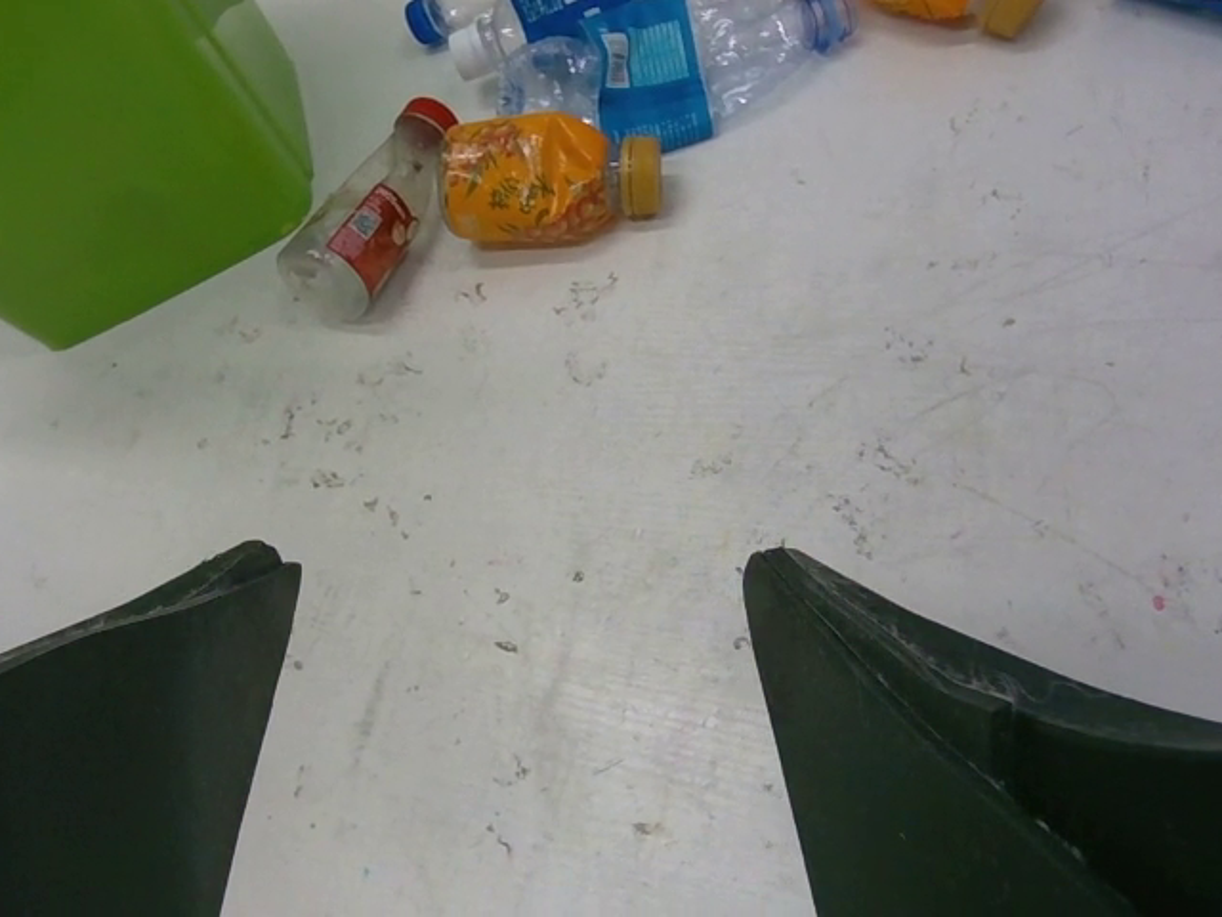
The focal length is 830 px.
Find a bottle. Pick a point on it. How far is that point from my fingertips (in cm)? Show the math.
Where the fingertips would meet: at (515, 559), depth ≈ 14.9 cm
Bottle: at (344, 253), depth ≈ 45.1 cm
Ahead = object depth - fingertip depth = 45.1 - 14.9 = 30.2 cm
Right of the fingertips ≈ -9.9 cm
Down from the fingertips ≈ -12.9 cm
Total distance = sqrt(ahead^2 + right^2 + down^2) = sqrt(30.2^2 + (-9.9)^2 + (-12.9)^2) = 34.3 cm
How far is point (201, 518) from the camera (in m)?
0.47
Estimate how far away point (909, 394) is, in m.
0.36
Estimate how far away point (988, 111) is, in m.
0.41
